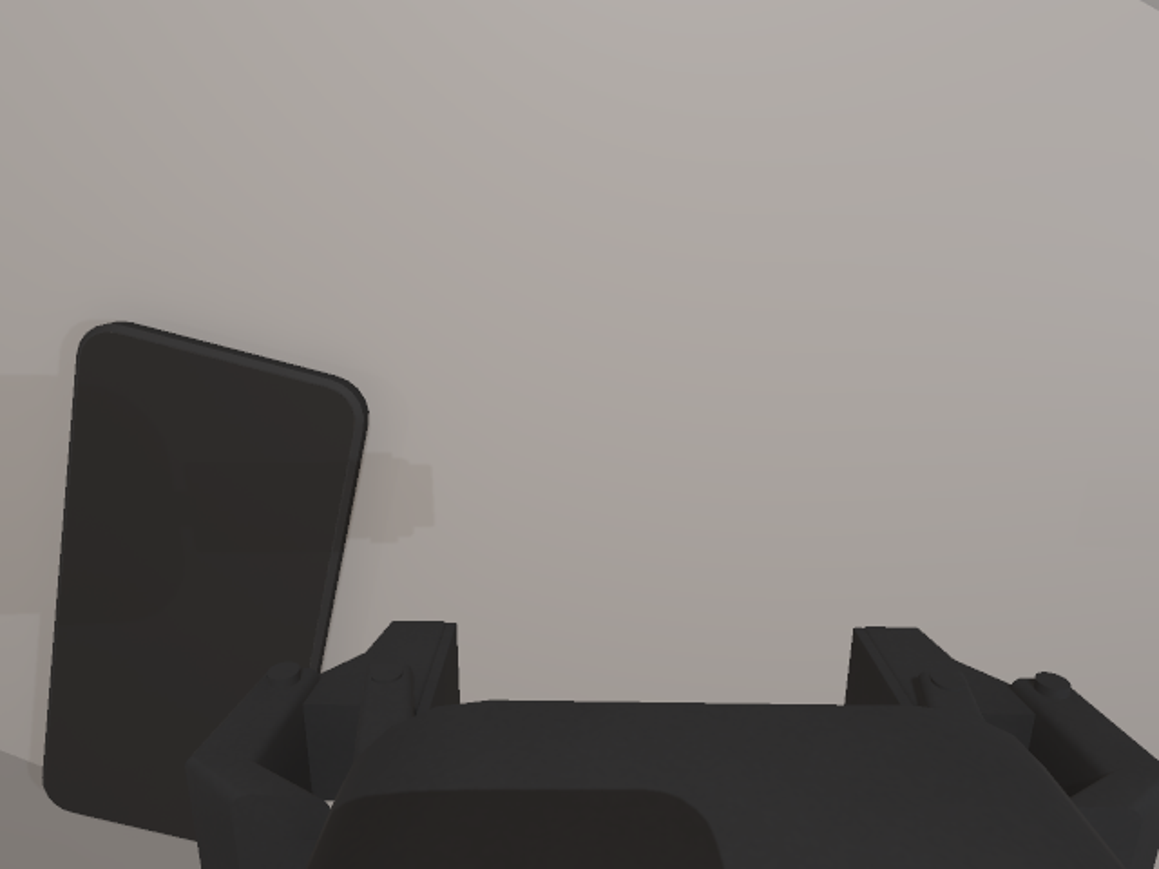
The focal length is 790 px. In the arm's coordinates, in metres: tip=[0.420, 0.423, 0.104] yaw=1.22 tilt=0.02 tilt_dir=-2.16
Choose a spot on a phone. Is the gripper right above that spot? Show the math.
Phone: pixel (187, 556)
Spot straight below the gripper: (634, 488)
Gap right in the picture ~ -0.127 m
Gap up in the picture ~ -0.021 m
Picture right, in the arm's axes = (cos(yaw), sin(yaw)) = (cos(1.22), sin(1.22)) = (0.344, 0.939)
Picture up, in the arm's axes = (-sin(yaw), cos(yaw)) = (-0.939, 0.344)
Move = gap right * picture right + gap up * picture up = -0.127 * (0.344, 0.939) + (-0.021) * (-0.939, 0.344) = (-0.024, -0.126) m
Goal = tip + move = (0.420, 0.423) + (-0.024, -0.126) = (0.396, 0.297) m
Distance to move = sqrt((-0.024)**2 + (-0.126)**2) = 0.128 m
Lined up (within 0.02 m)? 0.128 >= 0.02, so no
